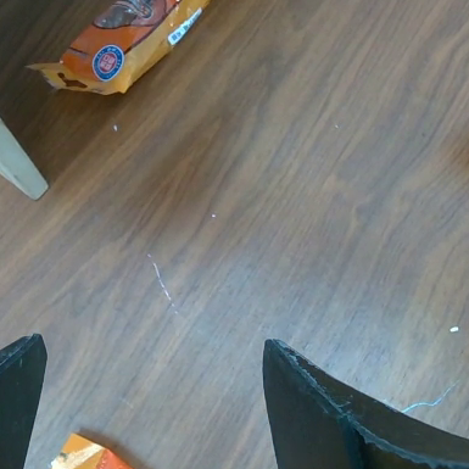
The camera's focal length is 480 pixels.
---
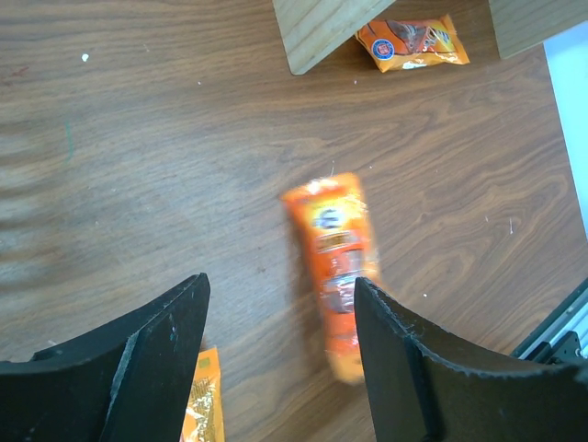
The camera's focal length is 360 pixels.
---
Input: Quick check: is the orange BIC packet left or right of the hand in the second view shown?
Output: Right
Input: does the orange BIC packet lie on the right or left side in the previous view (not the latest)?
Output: Left
